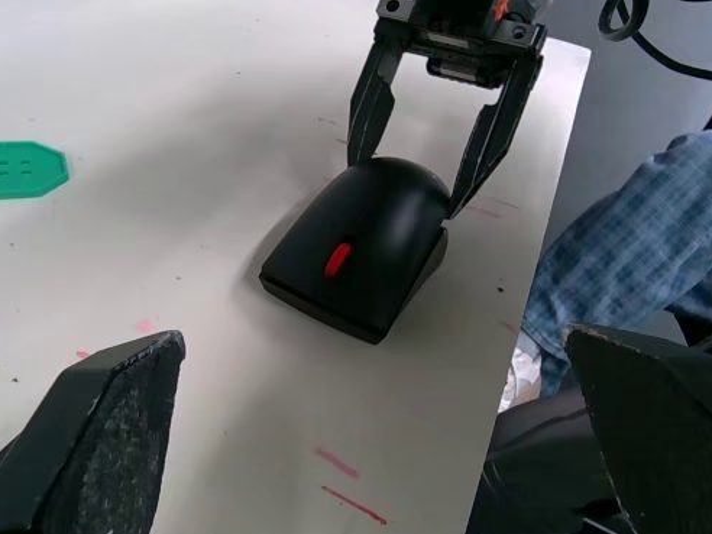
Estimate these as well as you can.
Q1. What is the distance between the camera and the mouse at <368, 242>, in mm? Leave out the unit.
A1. 239

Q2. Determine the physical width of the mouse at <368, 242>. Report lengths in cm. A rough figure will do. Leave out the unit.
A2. 6

